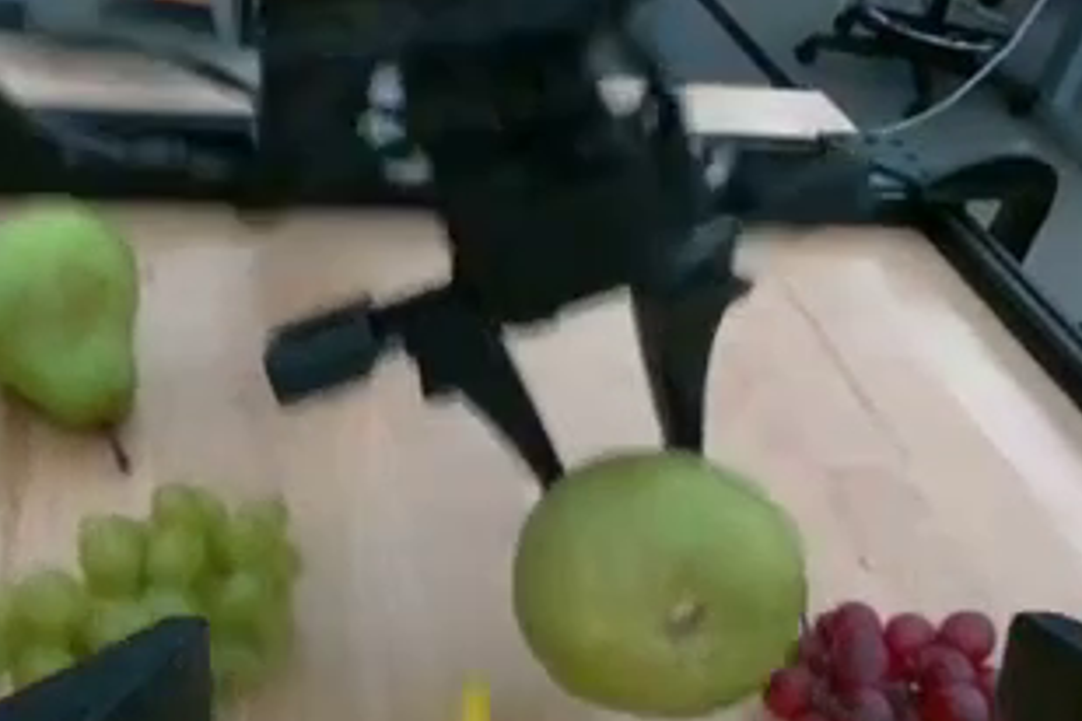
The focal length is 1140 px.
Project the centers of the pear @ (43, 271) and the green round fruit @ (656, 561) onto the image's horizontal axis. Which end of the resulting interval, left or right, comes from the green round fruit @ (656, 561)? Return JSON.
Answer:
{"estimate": "right"}
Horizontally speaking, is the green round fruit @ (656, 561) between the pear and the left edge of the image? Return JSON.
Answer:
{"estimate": "no"}
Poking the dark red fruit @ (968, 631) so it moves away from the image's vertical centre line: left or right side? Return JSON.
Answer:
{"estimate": "left"}
